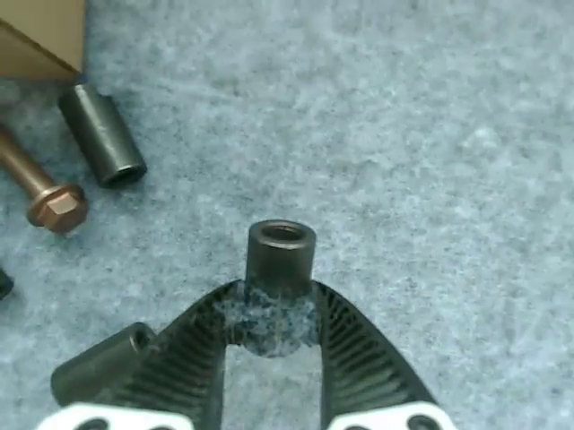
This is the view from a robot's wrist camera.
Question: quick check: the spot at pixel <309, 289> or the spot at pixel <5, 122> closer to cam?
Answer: spot at pixel <309, 289>

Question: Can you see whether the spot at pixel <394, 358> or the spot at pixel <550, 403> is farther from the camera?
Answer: spot at pixel <550, 403>

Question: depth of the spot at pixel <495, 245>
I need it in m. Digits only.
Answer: 0.15

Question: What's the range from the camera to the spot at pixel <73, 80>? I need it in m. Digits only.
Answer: 0.16

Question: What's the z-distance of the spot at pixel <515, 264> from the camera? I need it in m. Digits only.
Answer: 0.15

